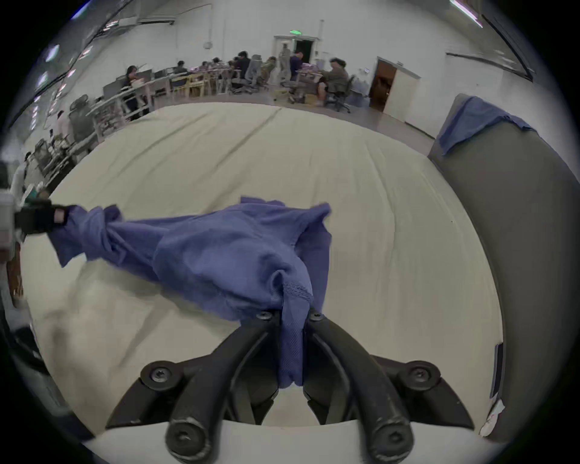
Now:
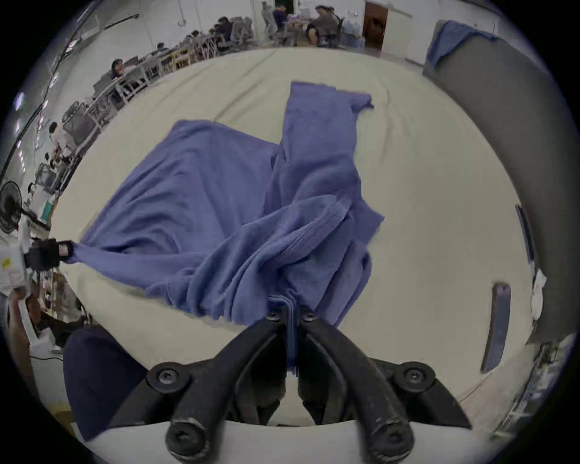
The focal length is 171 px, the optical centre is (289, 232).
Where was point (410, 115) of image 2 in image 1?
[414, 277]
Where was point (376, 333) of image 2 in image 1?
out of view
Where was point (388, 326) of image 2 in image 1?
out of view
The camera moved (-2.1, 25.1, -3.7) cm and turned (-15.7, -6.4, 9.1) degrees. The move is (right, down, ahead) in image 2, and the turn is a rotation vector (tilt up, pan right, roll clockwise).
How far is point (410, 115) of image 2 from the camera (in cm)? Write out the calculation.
In image 1: (414, 277)
Lens distortion: too large to triangulate
Estimated depth ≈ 27.7 cm
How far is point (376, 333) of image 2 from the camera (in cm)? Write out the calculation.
In image 1: out of view, so can't triangulate
Estimated depth ≈ 13.3 cm
